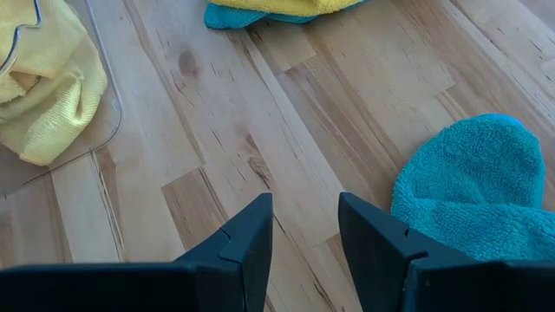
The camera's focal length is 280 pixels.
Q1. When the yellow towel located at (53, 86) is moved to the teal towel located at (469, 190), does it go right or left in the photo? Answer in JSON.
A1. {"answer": "right"}

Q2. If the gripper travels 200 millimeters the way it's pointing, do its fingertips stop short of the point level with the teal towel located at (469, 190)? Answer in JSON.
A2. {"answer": false}

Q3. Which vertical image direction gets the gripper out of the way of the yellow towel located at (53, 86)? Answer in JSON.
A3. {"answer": "down"}

